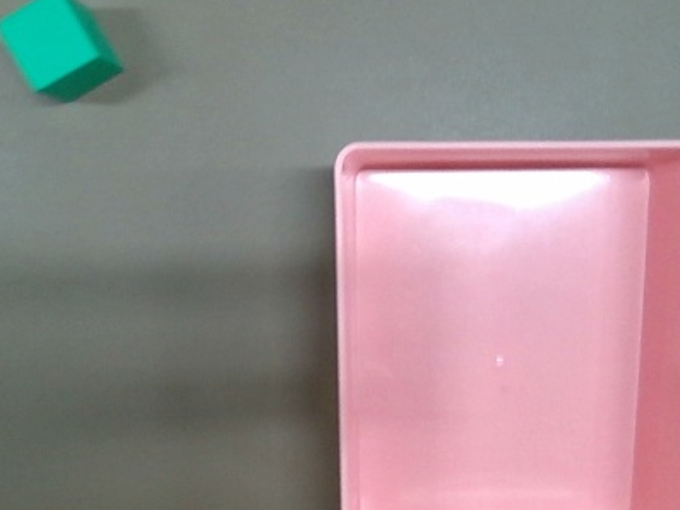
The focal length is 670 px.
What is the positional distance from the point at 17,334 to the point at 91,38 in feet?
0.749

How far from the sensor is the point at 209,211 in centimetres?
49.9

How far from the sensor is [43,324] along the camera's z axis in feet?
1.679

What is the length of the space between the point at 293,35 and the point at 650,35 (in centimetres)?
25.4

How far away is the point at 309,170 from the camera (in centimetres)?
49.4

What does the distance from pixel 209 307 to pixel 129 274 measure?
0.212 ft

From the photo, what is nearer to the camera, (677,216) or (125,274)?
(677,216)

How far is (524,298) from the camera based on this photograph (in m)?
0.496

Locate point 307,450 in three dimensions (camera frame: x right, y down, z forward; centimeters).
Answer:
(-2.6, 15.5, 51.5)

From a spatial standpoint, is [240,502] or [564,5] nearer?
[564,5]

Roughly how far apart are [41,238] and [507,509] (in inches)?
16.46

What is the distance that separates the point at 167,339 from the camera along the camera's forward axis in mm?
510

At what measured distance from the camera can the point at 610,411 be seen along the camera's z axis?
501mm

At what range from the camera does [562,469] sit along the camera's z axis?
1.668 ft

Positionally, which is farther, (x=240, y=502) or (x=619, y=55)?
(x=240, y=502)

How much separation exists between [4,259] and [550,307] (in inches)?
16.29

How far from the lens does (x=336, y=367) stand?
19.97 inches

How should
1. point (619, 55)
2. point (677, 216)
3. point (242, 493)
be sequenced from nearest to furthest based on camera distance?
1. point (677, 216)
2. point (619, 55)
3. point (242, 493)

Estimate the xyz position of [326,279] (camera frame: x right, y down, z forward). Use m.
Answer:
(-0.010, 0.019, 0.501)

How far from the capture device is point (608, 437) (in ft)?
1.652

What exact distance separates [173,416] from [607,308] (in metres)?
0.345

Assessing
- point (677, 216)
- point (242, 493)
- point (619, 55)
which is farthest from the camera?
point (242, 493)

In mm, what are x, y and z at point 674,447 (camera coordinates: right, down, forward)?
(236, 136, 447)
